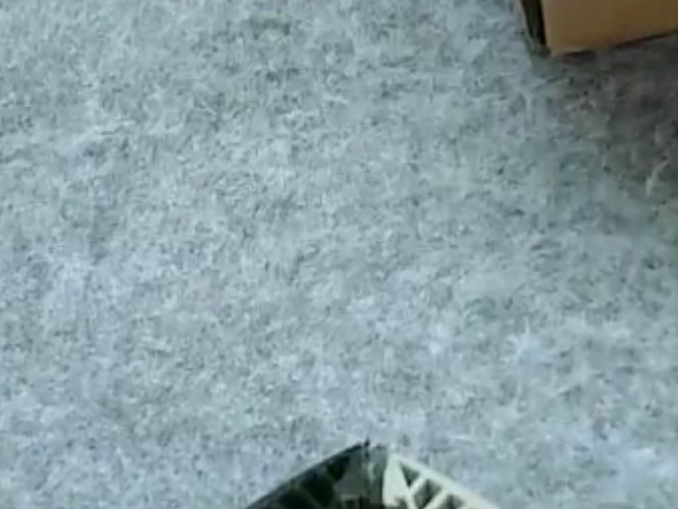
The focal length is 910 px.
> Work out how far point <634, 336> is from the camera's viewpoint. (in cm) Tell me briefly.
Point <634, 336> appears at a camera distance of 13 centimeters.
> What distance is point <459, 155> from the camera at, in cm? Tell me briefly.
In this image, the depth of point <459, 155> is roughly 15 centimeters.
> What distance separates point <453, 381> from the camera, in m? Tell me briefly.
The distance between the lens and point <453, 381> is 0.13 meters.
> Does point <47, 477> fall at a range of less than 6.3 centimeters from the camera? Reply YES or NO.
NO
